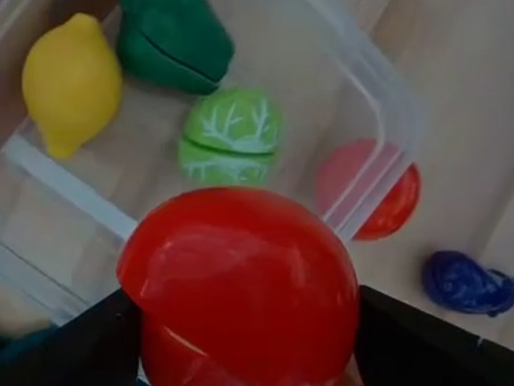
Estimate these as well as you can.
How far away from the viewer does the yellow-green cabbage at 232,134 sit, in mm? ~199 mm
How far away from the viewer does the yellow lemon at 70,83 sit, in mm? ~185 mm
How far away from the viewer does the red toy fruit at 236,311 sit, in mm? ~83 mm
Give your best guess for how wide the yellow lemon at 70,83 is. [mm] ~44 mm
